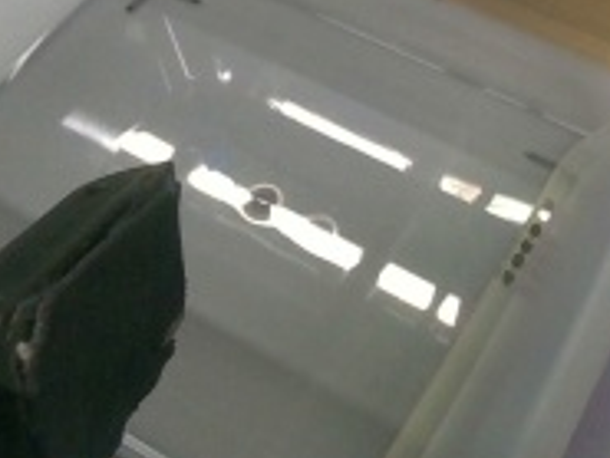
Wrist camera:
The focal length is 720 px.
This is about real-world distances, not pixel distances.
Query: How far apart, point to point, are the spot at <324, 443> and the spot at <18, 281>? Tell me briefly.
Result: Around 16.1 centimeters.
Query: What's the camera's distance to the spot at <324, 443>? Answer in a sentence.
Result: It's 21.6 centimeters away.
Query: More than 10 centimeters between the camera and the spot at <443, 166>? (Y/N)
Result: Y
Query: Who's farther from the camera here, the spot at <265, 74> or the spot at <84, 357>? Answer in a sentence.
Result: I'd go with the spot at <265, 74>.
